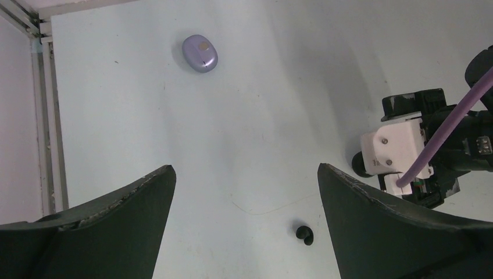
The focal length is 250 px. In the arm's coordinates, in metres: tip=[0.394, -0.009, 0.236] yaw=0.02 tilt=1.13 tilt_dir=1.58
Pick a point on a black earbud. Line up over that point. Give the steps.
Black earbud: pixel (303, 232)
Where the gripper would land: (245, 191)
Offset right in the picture ≈ 0.082 m
Offset up in the picture ≈ -0.057 m
Picture right, in the arm's axes = (cos(yaw), sin(yaw)) = (cos(0.02), sin(0.02)) = (1.000, 0.020)
Picture up, in the arm's axes = (-sin(yaw), cos(yaw)) = (-0.020, 1.000)
Move = offset right × picture right + offset up × picture up = 0.082 × (1.000, 0.020) + (-0.057) × (-0.020, 1.000) = (0.083, -0.055) m
Target = tip + move = (0.394, -0.009) + (0.083, -0.055) = (0.477, -0.064) m
Distance to move = √(0.083² + (-0.055)²) = 0.100 m
Lined up before the move (within 0.02 m)? 0.100 ≥ 0.02, so no
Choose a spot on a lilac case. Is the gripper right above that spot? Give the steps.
Lilac case: pixel (197, 47)
Where the gripper would land: (245, 191)
Offset right in the picture ≈ -0.073 m
Offset up in the picture ≈ 0.218 m
Picture right, in the arm's axes = (cos(yaw), sin(yaw)) = (cos(0.02), sin(0.02)) = (1.000, 0.020)
Picture up, in the arm's axes = (-sin(yaw), cos(yaw)) = (-0.020, 1.000)
Move = offset right × picture right + offset up × picture up = -0.073 × (1.000, 0.020) + 0.218 × (-0.020, 1.000) = (-0.077, 0.217) m
Target = tip + move = (0.394, -0.009) + (-0.077, 0.217) = (0.317, 0.208) m
Distance to move = √((-0.077)² + 0.217²) = 0.230 m
Lined up (within 0.02 m)? 0.230 ≥ 0.02, so no
